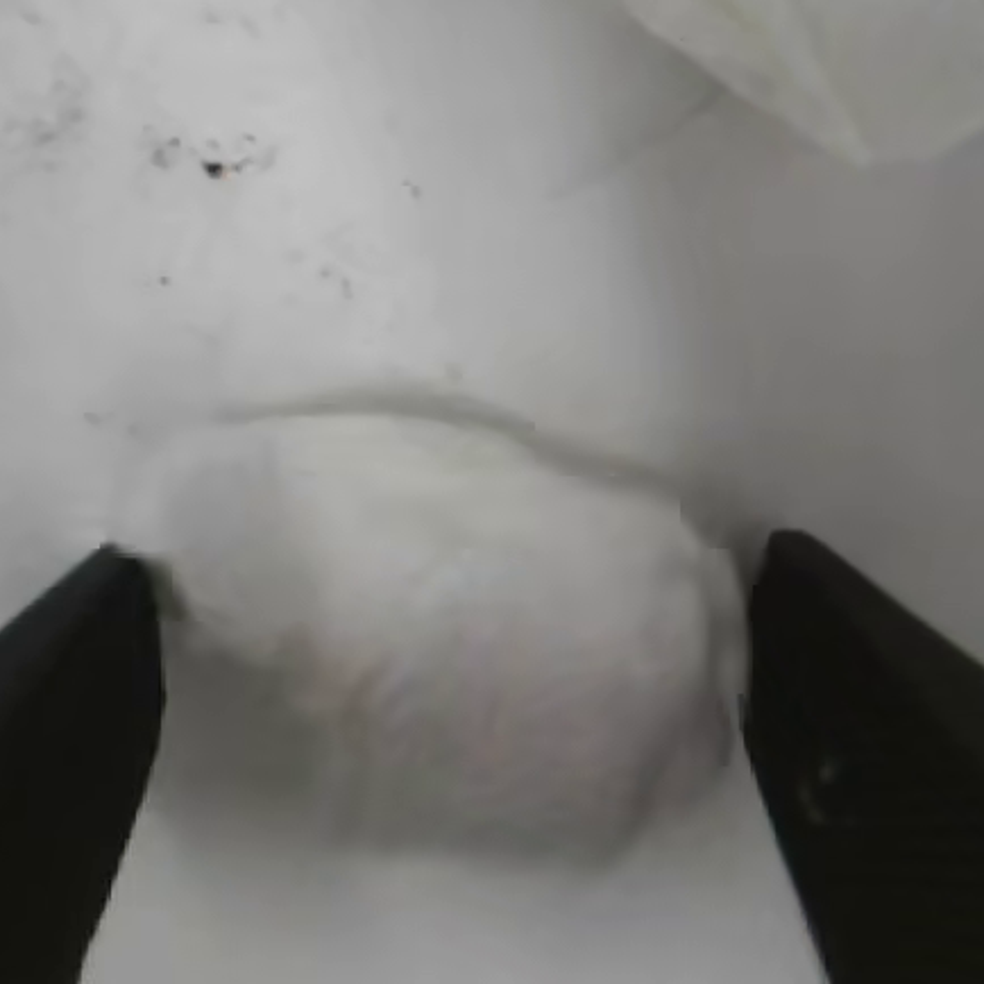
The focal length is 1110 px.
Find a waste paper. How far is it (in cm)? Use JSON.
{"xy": [452, 631], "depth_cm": 11.1}
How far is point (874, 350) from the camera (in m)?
0.107
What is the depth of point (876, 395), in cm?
10.8
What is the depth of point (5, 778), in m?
0.083
